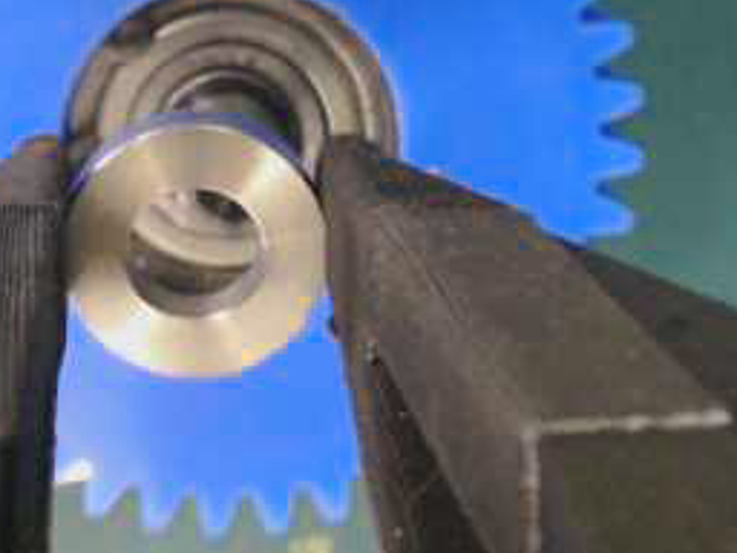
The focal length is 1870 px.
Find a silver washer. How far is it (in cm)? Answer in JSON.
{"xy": [191, 243], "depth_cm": 17.1}
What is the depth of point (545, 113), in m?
0.188
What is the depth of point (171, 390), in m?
0.200
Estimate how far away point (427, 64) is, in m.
0.188
